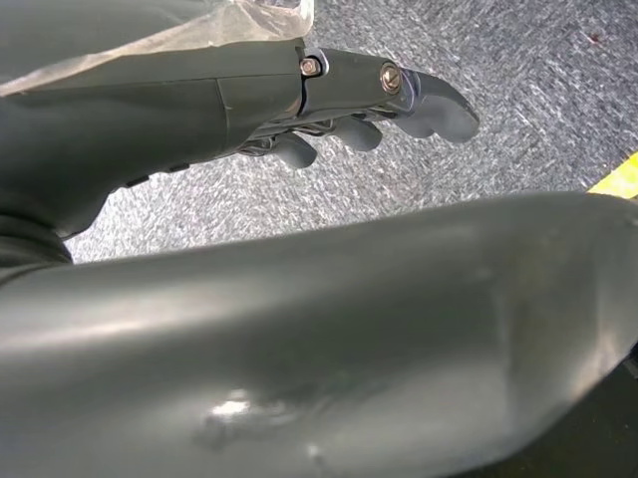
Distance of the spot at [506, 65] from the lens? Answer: I'd say 0.547 m.
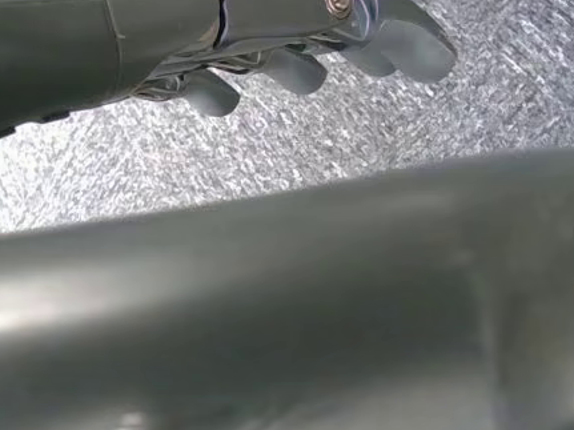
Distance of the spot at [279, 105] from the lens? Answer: I'd say 0.717 m.
